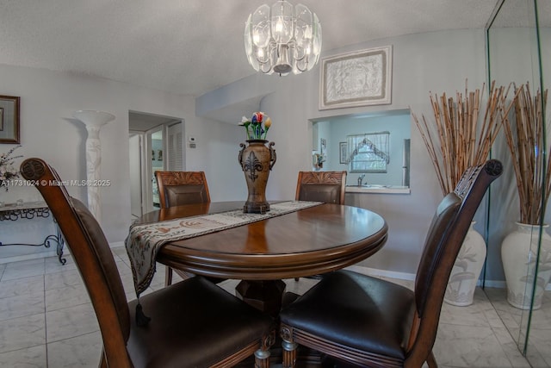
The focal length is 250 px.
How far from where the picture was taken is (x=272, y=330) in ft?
3.14

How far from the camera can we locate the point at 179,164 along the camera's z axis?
4.74 meters

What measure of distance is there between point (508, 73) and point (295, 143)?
1.96 m

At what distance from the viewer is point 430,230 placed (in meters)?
0.86

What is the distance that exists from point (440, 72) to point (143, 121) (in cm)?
498

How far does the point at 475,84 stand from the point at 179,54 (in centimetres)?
304

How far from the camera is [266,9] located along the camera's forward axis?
170 cm

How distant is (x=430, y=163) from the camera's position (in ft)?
7.98

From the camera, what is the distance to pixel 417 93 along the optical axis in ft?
8.06

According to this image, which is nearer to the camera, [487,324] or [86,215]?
[86,215]

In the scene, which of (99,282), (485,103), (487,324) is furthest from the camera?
(485,103)

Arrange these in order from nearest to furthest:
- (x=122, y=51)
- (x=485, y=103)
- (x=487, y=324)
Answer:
(x=487, y=324), (x=485, y=103), (x=122, y=51)

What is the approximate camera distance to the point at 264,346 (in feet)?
3.05

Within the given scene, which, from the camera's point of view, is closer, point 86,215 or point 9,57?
point 86,215

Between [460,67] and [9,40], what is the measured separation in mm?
4357

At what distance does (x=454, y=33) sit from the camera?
236 cm

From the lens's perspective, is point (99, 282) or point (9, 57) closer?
point (99, 282)

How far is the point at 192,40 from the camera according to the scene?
8.54 ft

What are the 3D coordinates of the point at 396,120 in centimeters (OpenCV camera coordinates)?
(237, -125, 498)

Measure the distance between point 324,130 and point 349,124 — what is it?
0.80m

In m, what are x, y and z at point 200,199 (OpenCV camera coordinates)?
(-0.66, 0.14, 2.23)

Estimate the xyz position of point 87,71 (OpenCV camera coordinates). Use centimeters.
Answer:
(-247, -147, 334)

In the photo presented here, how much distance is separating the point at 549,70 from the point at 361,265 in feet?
6.84
